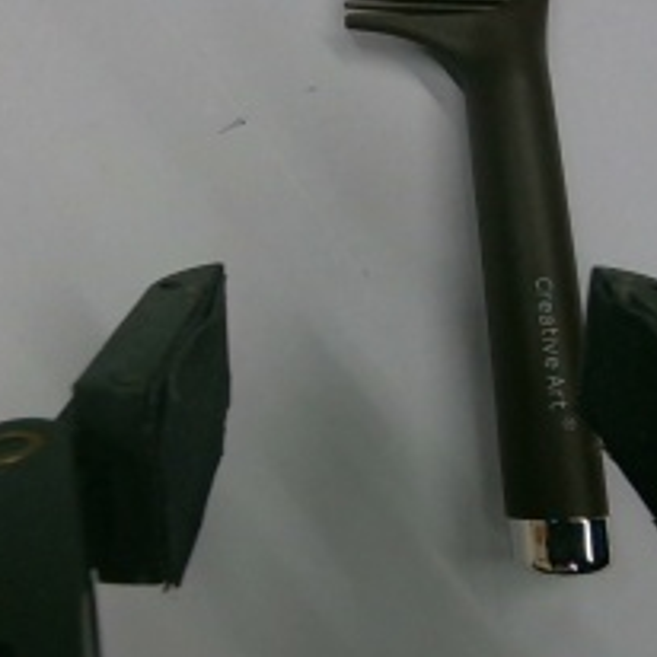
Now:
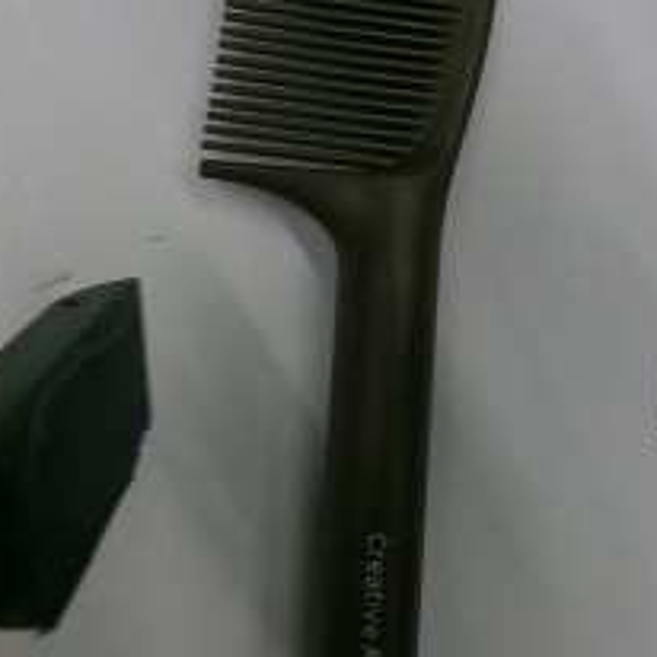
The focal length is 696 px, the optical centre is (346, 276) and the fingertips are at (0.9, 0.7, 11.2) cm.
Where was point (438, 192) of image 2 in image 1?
[543, 29]
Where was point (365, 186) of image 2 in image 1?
[477, 28]
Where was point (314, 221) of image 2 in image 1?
[439, 66]
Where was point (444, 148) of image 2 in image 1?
out of view
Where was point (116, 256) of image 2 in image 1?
[280, 104]
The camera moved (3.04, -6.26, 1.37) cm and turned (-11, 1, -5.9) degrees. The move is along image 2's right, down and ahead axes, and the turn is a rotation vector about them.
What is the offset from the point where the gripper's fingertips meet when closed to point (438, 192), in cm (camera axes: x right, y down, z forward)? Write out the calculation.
Match in image 1: (543, 29)
Lens distortion: small
With the camera's turn undone = (543, 29) rotated by (11, -1, 5.9) degrees = (581, -109)
Parallax in y = -109 - 192 = -301 px
Pixels from centre = -109 - 276 = -385 px
Depth = (focal length * move down - pixels from centre * move ahead) / parallax = (696 * (-6.26) - (-385) * 1.37) / (-301) = (-4356.96 - (-527.45)) / (-301) = -3829.51 / (-301) = 12.7 cm
Right of the camera = (x - centre x) * depth / focal length = (438 - 346) * 12.7 / 696 = 1.7 cm
Down from the camera = (y - centre y) * depth / focal length = (192 - 276) * 12.7 / 696 = -1.5 cm
Offset = (right, down, depth) - fingertips = (1.7, -1.5, 12.7) - (0.9, 0.7, 11.2) = (0.8, -2.2, 1.5) cm
Between the fingers? no
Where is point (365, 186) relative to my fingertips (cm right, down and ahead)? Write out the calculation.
Match in image 1: (477, 28)
Lens distortion: small
With the camera's turn undone = (477, 28) rotated by (11, -1, 5.9) degrees = (510, -118)
Parallax in y = -118 - 186 = -304 px
Pixels from centre = -118 - 276 = -394 px
Depth = (focal length * move down - pixels from centre * move ahead) / parallax = (696 * (-6.26) - (-394) * 1.37) / (-304) = (-4356.96 - (-539.78)) / (-304) = -3817.18 / (-304) = 12.6 cm
Right of the camera = (x - centre x) * depth / focal length = (365 - 346) * 12.6 / 696 = 0.3 cm
Down from the camera = (y - centre y) * depth / focal length = (186 - 276) * 12.6 / 696 = -1.6 cm
Offset = (right, down, depth) - fingertips = (0.3, -1.6, 12.6) - (0.9, 0.7, 11.2) = (-0.6, -2.3, 1.4) cm
Between the fingers? no
